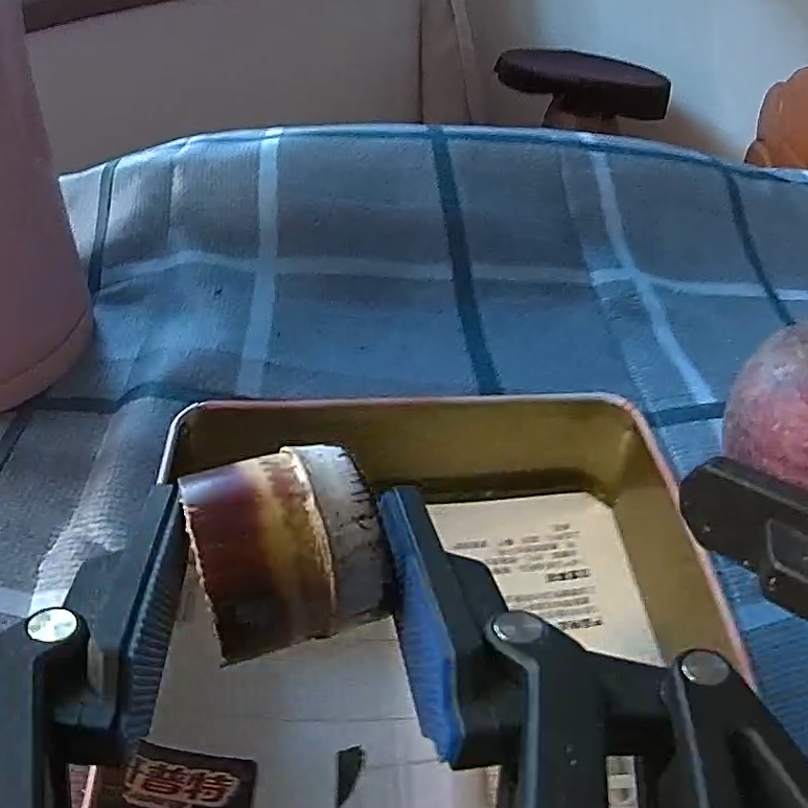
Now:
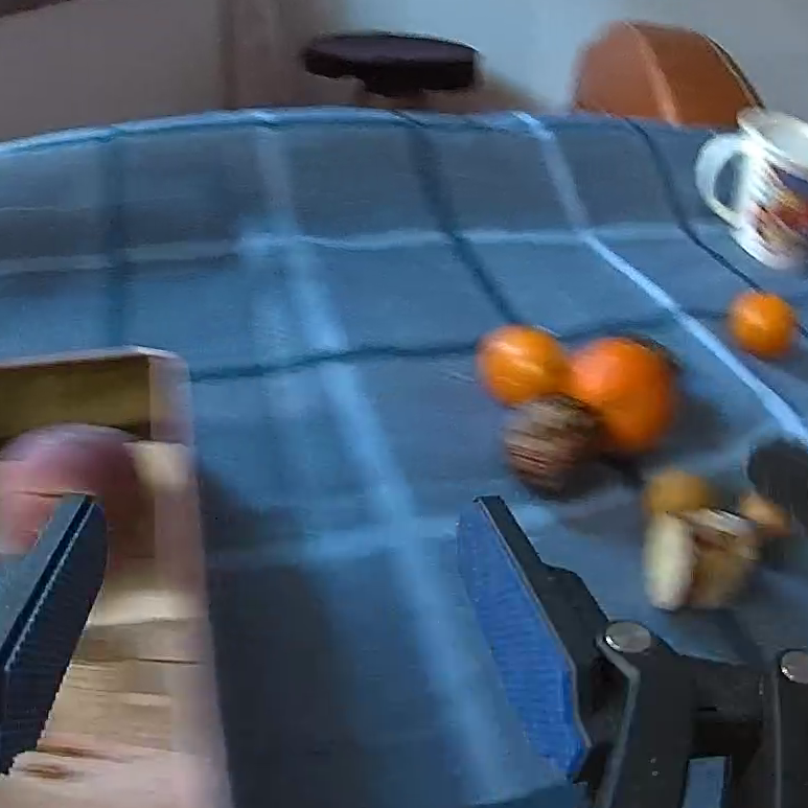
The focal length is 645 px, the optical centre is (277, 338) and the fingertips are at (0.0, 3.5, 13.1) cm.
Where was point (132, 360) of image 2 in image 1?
[593, 406]
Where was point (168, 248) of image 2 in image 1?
[508, 268]
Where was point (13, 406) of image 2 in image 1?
[436, 443]
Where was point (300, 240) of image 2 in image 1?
[640, 278]
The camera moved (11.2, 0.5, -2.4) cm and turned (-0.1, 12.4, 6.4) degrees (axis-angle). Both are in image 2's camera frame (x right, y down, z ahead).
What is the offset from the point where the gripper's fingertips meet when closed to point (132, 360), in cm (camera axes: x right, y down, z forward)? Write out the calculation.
Same point in image 1: (593, 406)
Lens distortion: too large to triangulate
Estimated depth ~ 23.0 cm
Right of the camera = (x - centre x) * depth / focal length = (132 - 277) * 23.0 / 645 = -5.2 cm
Down from the camera = (y - centre y) * depth / focal length = (360 - 338) * 23.0 / 645 = 0.8 cm
Offset = (right, down, depth) - fingertips = (-5.2, 0.8, 23.0) - (0.0, 3.5, 13.1) = (-5.2, -2.7, 9.9) cm
If I closed now, would that point be between the fingertips? no
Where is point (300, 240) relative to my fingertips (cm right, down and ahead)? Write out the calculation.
Same point in image 1: (640, 278)
Lens distortion: too large to triangulate
Estimated depth ~ 37.7 cm
Right of the camera = (x - centre x) * depth / focal length = (300 - 277) * 37.7 / 645 = 1.3 cm
Down from the camera = (y - centre y) * depth / focal length = (240 - 338) * 37.7 / 645 = -5.7 cm
Offset = (right, down, depth) - fingertips = (1.3, -5.7, 37.7) - (0.0, 3.5, 13.1) = (1.3, -9.2, 24.6) cm
If I closed now, would that point be between the fingertips? no
